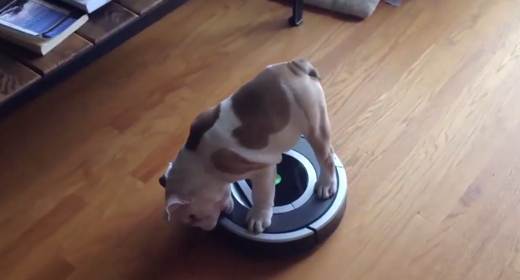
range the spot at pixel x=133, y=155 to the robot vacuum at x=289, y=208 (cm) ... 50
est. distance the spot at pixel x=29, y=31 to the spot at pixel x=410, y=198 (cm) ... 101
the robot vacuum camera depth (cm) ... 201
depth reading for the spot at pixel x=29, y=31 (cm) ... 205
